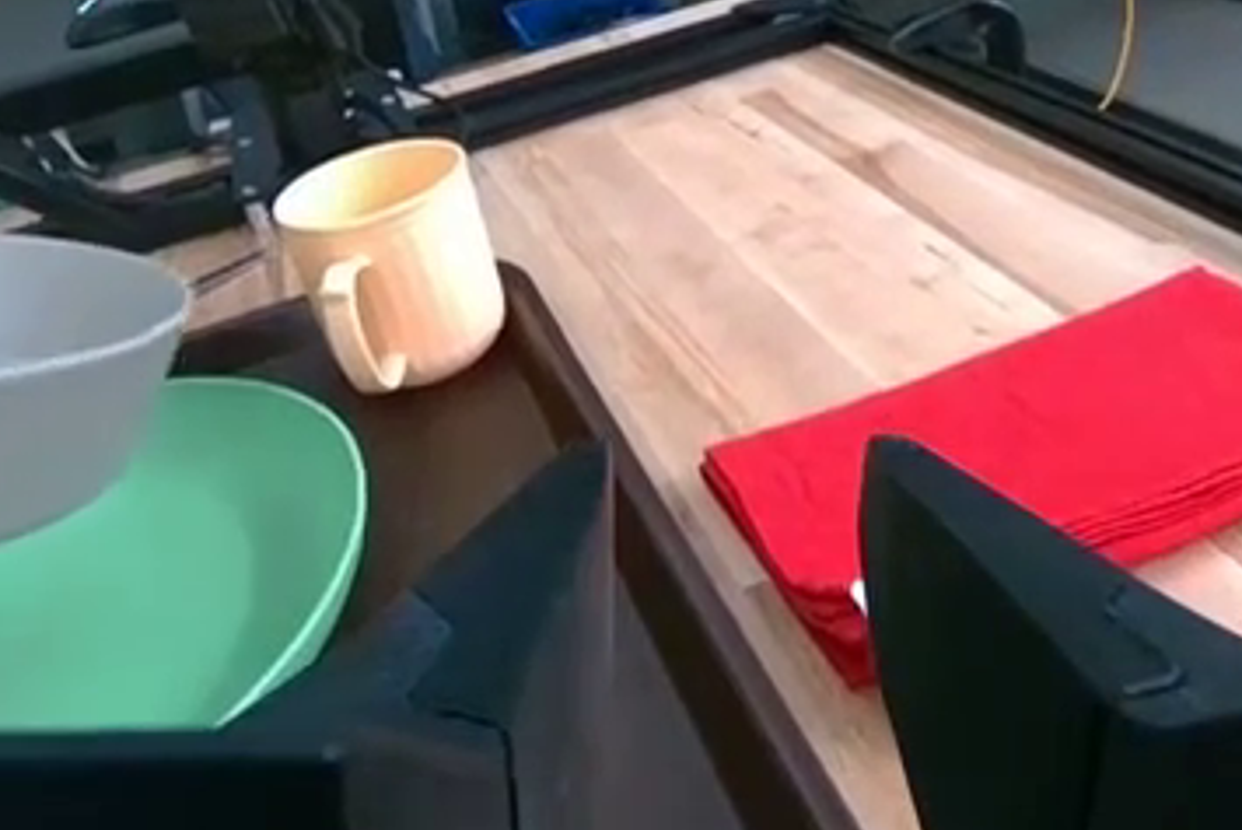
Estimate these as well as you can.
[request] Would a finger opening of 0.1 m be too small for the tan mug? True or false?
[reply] False.
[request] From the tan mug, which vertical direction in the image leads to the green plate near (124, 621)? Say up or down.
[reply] Down.
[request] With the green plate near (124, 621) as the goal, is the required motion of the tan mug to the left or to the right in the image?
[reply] Left.
